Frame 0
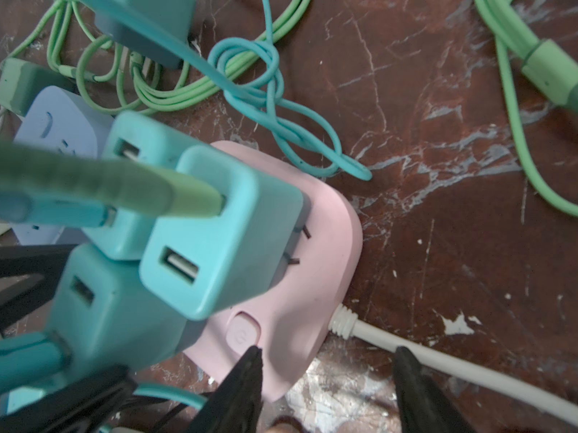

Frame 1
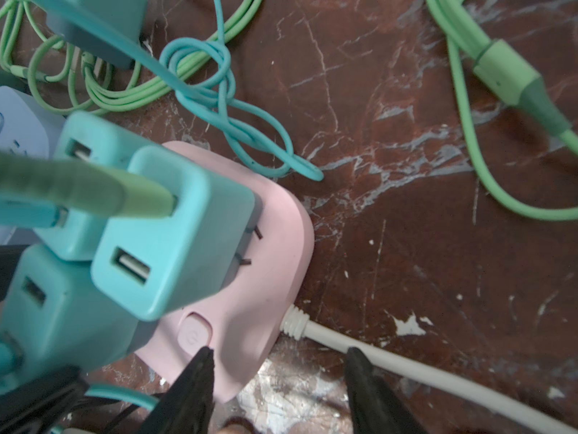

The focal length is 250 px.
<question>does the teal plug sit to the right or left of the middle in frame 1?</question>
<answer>left</answer>
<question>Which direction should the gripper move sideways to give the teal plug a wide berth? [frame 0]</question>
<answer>right</answer>
